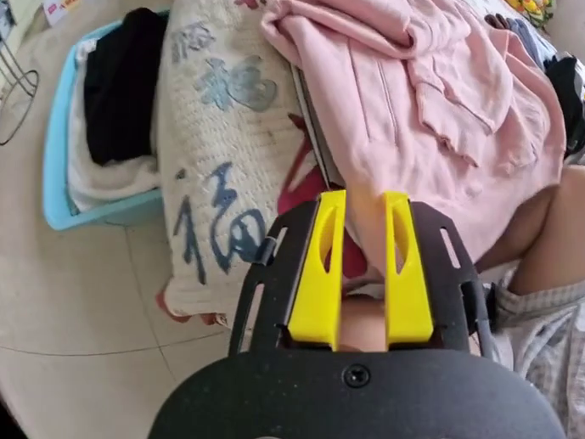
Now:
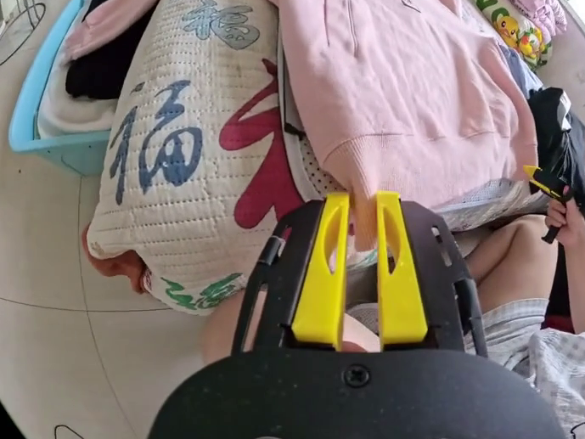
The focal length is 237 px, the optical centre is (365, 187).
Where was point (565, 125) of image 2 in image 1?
[584, 95]
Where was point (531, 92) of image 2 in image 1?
[545, 63]
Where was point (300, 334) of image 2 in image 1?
on the gripper
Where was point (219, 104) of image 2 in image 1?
[266, 180]
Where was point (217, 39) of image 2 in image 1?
[239, 105]
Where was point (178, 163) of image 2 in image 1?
[250, 245]
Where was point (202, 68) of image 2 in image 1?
[237, 144]
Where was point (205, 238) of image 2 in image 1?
hidden
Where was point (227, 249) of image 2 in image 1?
hidden
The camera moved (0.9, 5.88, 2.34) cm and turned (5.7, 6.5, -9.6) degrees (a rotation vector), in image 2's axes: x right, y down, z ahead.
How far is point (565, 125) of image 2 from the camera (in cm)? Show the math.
In image 1: (584, 95)
Lens distortion: too large to triangulate
Estimated depth ≈ 44.4 cm
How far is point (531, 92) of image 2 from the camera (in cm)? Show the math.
In image 1: (545, 63)
Lens distortion: too large to triangulate
Estimated depth ≈ 51.3 cm
